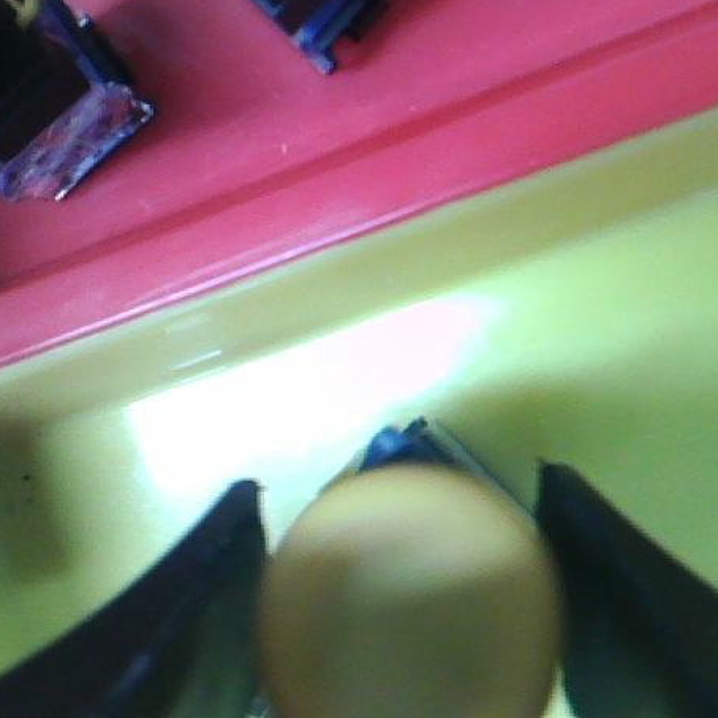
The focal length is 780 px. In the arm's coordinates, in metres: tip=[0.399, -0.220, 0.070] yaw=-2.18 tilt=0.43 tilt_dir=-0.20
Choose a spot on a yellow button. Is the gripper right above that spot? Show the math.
Yellow button: at (410, 600)
Spot straight below the gripper: (413, 533)
Error right in the image: about 0.003 m
Error up in the image: about -0.001 m
Image right, in the arm's axes = (cos(yaw), sin(yaw)) = (cos(-2.18), sin(-2.18)) = (-0.572, -0.820)
Image up, in the arm's axes = (-sin(yaw), cos(yaw)) = (0.820, -0.572)
Move = error right * image right + error up * image up = 0.003 * (-0.572, -0.820) + (-0.001) * (0.820, -0.572) = (-0.003, -0.002) m
Target = tip + move = (0.399, -0.220) + (-0.003, -0.002) = (0.396, -0.222) m
Length of the move = sqrt((-0.003)^2 + (-0.002)^2) = 0.004 m
Lined up (within 0.02 m)? 0.004 < 0.02, so yes
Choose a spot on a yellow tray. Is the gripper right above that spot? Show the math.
Yellow tray: at (715, 370)
Spot straight below the gripper: (413, 533)
Error right in the image: about 0.053 m
Error up in the image: about 0.021 m
Image right, in the arm's axes = (cos(yaw), sin(yaw)) = (cos(-2.18), sin(-2.18)) = (-0.572, -0.820)
Image up, in the arm's axes = (-sin(yaw), cos(yaw)) = (0.820, -0.572)
Move = error right * image right + error up * image up = 0.053 * (-0.572, -0.820) + 0.021 * (0.820, -0.572) = (-0.013, -0.055) m
Target = tip + move = (0.399, -0.220) + (-0.013, -0.055) = (0.386, -0.275) m
Length of the move = sqrt((-0.013)^2 + (-0.055)^2) = 0.057 m
Lined up (within 0.02 m)? 0.057 >= 0.02, so no
